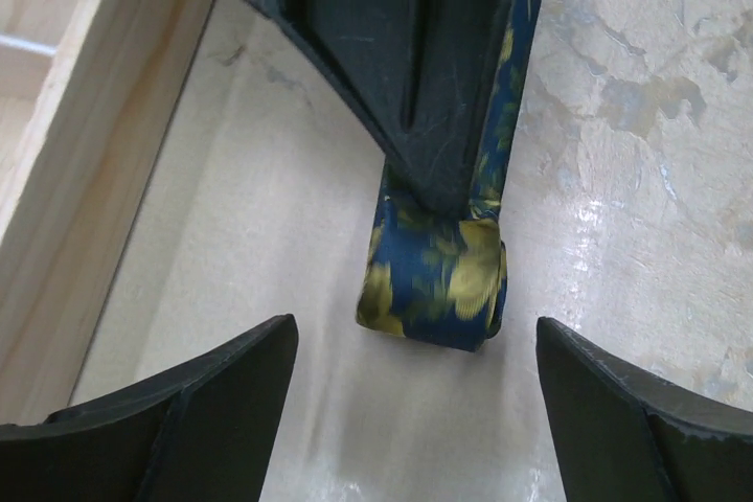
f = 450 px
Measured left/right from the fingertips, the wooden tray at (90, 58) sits 101 millimeters to the left.
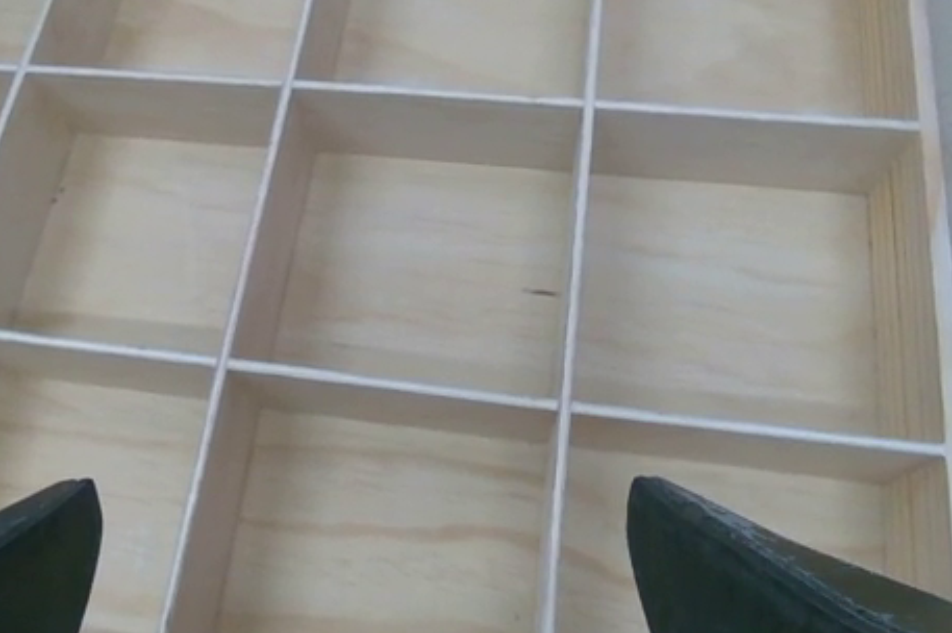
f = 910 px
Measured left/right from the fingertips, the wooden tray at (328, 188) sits 13 millimeters to the left.
